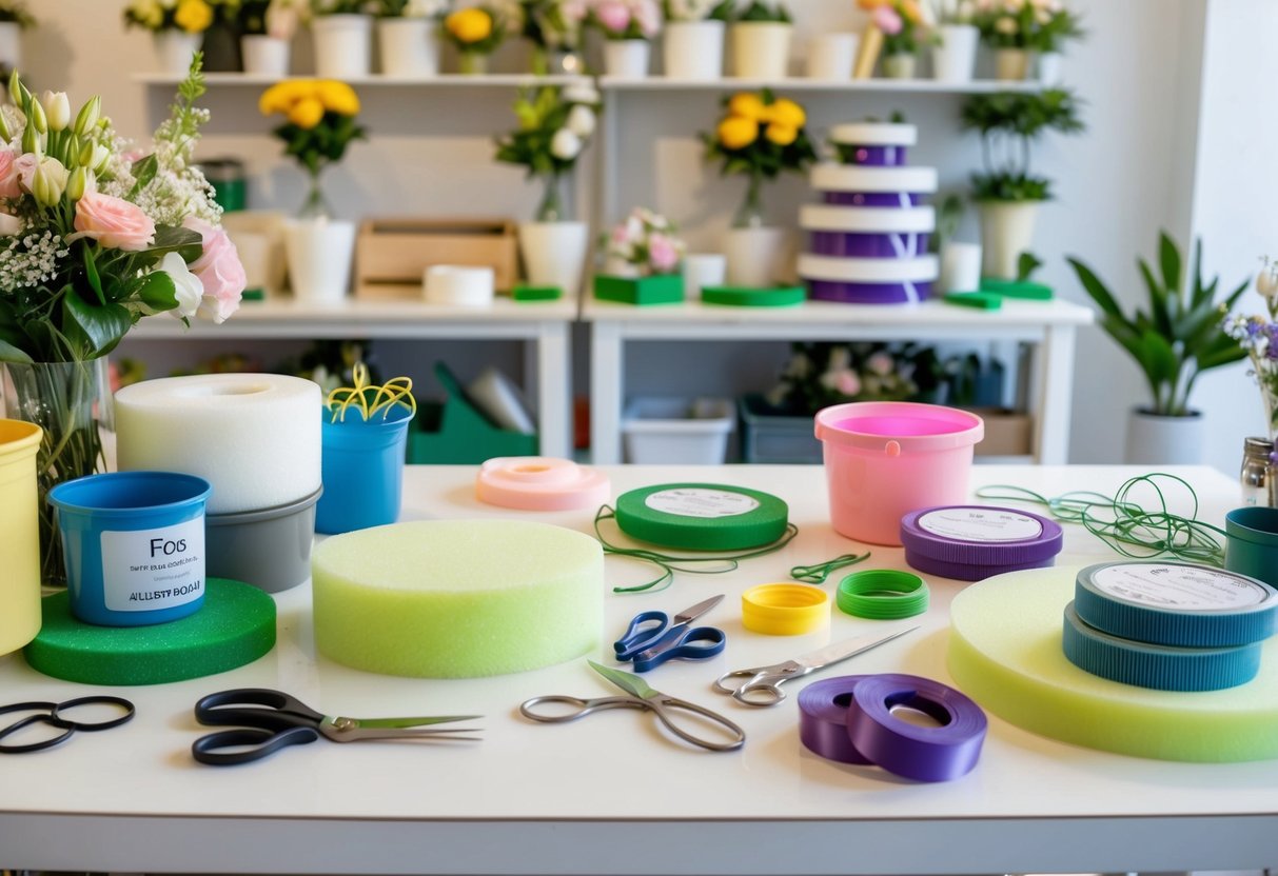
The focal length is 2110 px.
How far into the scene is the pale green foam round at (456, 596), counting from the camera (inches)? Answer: Depth: 58.3 inches.
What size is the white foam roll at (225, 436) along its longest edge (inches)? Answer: It's 6.4 inches long.
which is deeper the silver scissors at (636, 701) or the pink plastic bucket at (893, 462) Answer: The pink plastic bucket is further away.
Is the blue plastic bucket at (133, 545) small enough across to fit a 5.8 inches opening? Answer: yes
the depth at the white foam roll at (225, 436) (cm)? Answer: Close to 163.1 centimeters.
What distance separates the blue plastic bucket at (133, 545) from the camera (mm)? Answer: The camera is 1515 millimeters from the blue plastic bucket at (133, 545).
